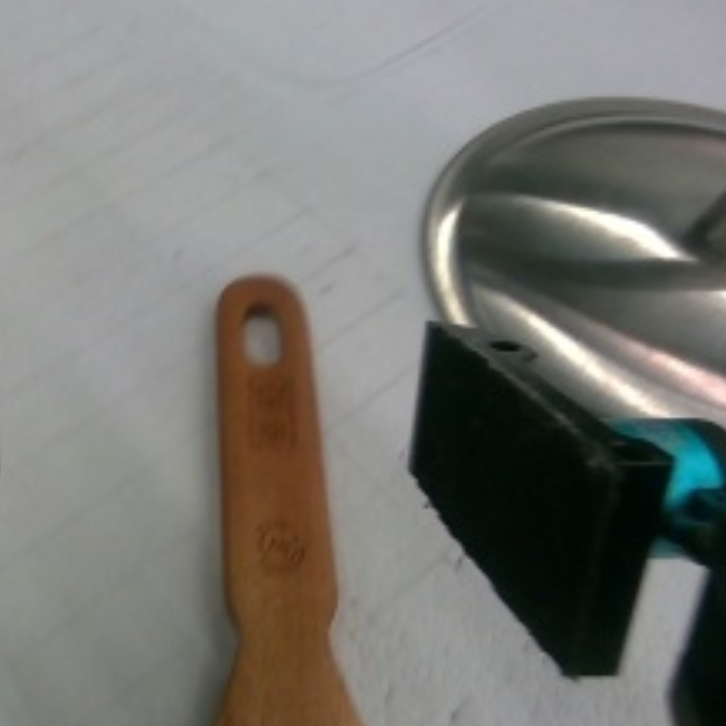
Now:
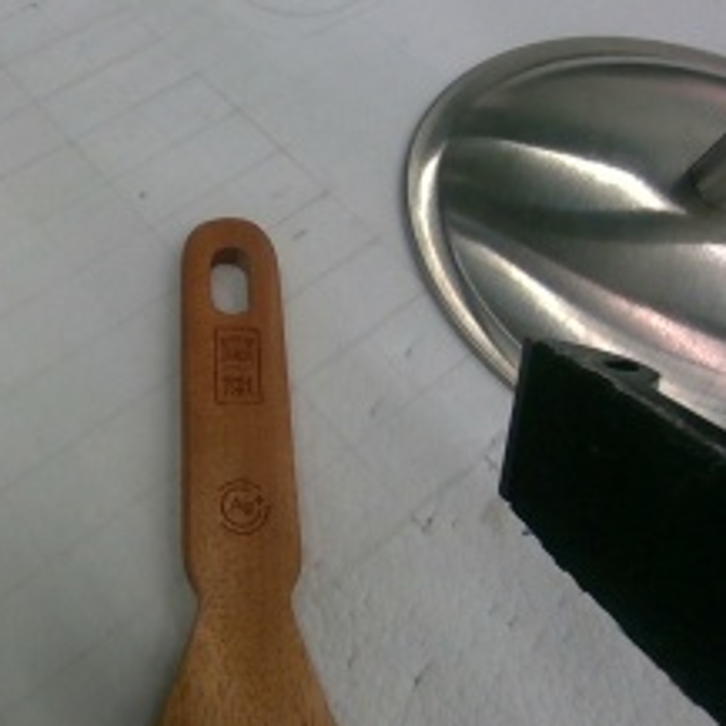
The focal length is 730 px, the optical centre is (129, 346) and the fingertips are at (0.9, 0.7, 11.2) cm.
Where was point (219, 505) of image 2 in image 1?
[258, 545]
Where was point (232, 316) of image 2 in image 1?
[265, 366]
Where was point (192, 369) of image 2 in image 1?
[228, 417]
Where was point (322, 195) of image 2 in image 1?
[348, 252]
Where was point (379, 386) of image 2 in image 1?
[407, 431]
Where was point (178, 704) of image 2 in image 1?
out of view
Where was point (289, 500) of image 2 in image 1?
[323, 540]
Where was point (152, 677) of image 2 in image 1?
[198, 709]
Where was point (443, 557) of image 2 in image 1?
[474, 594]
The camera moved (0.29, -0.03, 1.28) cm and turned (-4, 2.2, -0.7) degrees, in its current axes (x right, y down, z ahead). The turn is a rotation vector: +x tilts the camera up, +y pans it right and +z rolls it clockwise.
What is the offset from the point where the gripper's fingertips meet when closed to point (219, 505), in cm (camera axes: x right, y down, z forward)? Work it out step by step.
Match in image 1: (258, 545)
Lens distortion: small
Corrected for the turn = (258, 545) rotated by (4, -2.2, 0.7) degrees = (225, 492)
Parallax in y = 492 - 505 = -13 px
Pixels from centre = 492 - 346 = 146 px
Depth = (focal length · move down - pixels from centre · move ahead) / parallax = (730 · (-0.03) - 146 · 1.28) / (-13) = (-21.9 - 186.88) / (-13) = -208.78 / (-13) = 16.1 cm
Right of the camera = (x - centre x) · depth / focal length = (219 - 129) · 16.1 / 730 = 2.0 cm
Down from the camera = (y - centre y) · depth / focal length = (505 - 346) · 16.1 / 730 = 3.5 cm
From the fingertips = (right, down, depth) - fingertips = (2.0, 3.5, 16.1) - (0.9, 0.7, 11.2) = (1.1, 2.8, 4.9) cm
Between the fingers? no
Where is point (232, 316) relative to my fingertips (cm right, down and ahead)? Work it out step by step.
Match in image 1: (265, 366)
Lens distortion: small
Corrected for the turn = (265, 366) rotated by (4, -2.2, 0.7) degrees = (236, 317)
Parallax in x = 236 - 232 = 4 px, too small to triangulate
Depth ≈ 17.7 cm
Right of the camera = (x - centre x) · depth / focal length = (232 - 129) · 17.7 / 730 = 2.5 cm
Down from the camera = (y - centre y) · depth / focal length = (316 - 346) · 17.7 / 730 = -0.7 cm
From the fingertips = (right, down, depth) - fingertips = (2.5, -0.7, 17.7) - (0.9, 0.7, 11.2) = (1.6, -1.4, 6.5) cm
Between the fingers? no
